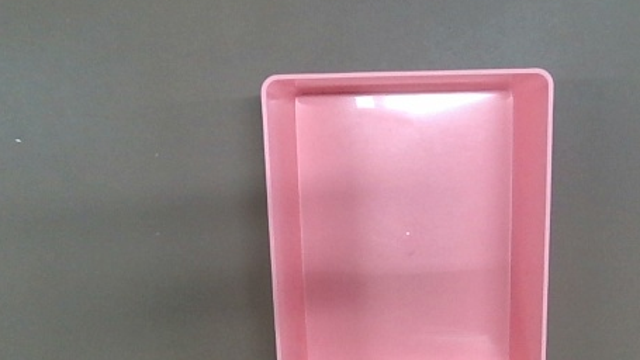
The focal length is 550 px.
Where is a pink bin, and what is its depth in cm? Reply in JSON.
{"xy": [410, 179], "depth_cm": 55.4}
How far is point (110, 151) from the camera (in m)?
0.552
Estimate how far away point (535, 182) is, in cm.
48.4
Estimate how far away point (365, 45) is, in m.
0.530
